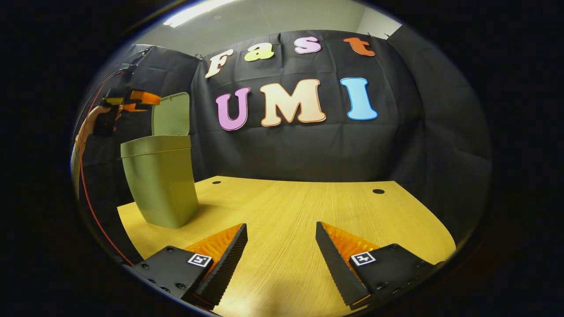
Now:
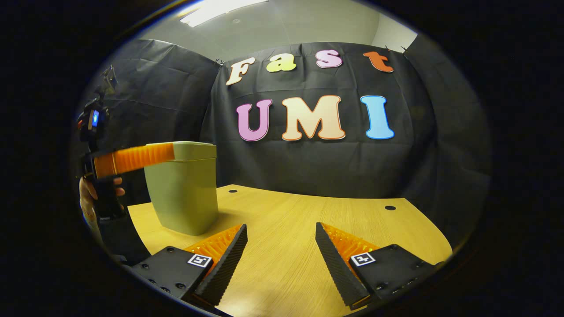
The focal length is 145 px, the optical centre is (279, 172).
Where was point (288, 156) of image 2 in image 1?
[268, 142]
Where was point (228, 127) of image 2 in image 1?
[209, 118]
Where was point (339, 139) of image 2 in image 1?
[319, 121]
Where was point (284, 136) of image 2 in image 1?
[263, 122]
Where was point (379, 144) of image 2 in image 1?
[362, 125]
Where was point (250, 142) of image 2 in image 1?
[231, 131]
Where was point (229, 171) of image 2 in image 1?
[212, 162]
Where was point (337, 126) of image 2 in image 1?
[317, 109]
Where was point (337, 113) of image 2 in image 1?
[317, 96]
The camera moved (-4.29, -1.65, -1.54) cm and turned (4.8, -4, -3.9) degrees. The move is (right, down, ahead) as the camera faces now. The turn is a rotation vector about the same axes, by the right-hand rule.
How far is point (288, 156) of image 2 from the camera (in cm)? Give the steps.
Match in image 1: (268, 142)
Lens distortion: small
With the camera's turn undone = (268, 142) rotated by (-4.8, 4, 3.9) degrees = (280, 154)
Disparity in x = 280 − 288 = -8 px, too small to triangulate
Depth by eye ≈ 81.5 cm
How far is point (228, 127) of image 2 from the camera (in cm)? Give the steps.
Match in image 1: (209, 118)
Lens distortion: too large to triangulate
Depth by eye ≈ 98.2 cm
